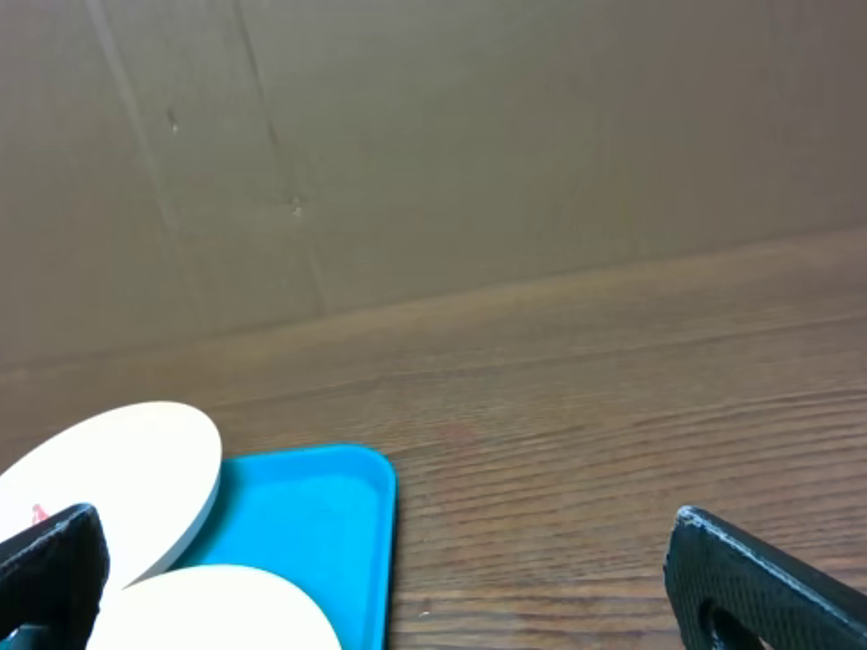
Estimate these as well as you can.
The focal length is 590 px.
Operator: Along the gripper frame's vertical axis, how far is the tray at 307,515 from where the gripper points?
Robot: Down by 19.0 cm.
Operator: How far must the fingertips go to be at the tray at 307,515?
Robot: 28.7 cm.
